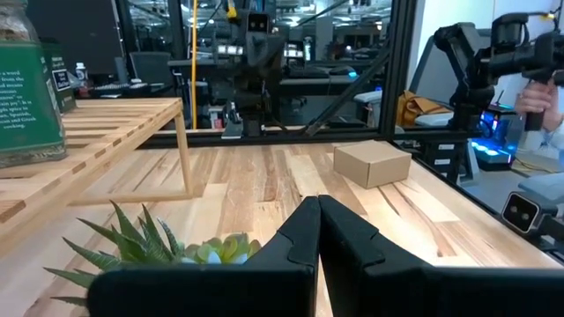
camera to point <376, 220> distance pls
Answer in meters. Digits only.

0.431

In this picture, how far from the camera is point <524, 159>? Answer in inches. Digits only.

92.6

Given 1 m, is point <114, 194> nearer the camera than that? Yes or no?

Yes.

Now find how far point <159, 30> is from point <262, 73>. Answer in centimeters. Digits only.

298.3

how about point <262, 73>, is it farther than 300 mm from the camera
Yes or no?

Yes.

